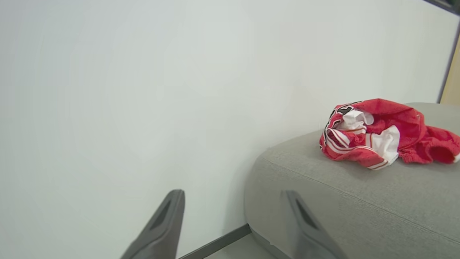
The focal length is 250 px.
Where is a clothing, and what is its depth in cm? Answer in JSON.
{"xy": [376, 132], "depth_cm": 53.0}
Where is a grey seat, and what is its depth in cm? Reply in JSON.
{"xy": [431, 224], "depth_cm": 35.9}
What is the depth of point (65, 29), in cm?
36.9
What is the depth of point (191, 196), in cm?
62.8
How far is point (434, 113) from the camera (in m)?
0.775
